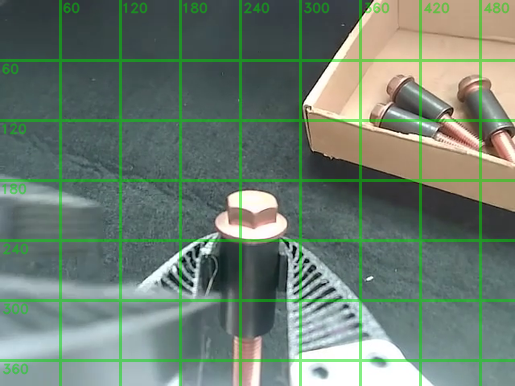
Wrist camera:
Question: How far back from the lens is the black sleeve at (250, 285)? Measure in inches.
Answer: 5

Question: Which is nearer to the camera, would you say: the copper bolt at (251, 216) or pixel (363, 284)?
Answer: copper bolt at (251, 216)

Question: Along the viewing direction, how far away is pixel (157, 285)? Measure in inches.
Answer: 4

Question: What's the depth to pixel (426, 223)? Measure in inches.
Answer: 9

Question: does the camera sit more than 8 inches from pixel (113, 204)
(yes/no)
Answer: Yes

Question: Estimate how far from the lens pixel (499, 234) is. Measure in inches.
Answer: 8

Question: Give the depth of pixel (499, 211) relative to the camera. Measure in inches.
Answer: 8

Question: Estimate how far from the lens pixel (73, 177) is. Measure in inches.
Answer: 12

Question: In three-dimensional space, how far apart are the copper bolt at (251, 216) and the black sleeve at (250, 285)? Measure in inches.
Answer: 1

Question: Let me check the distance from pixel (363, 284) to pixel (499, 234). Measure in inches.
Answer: 3

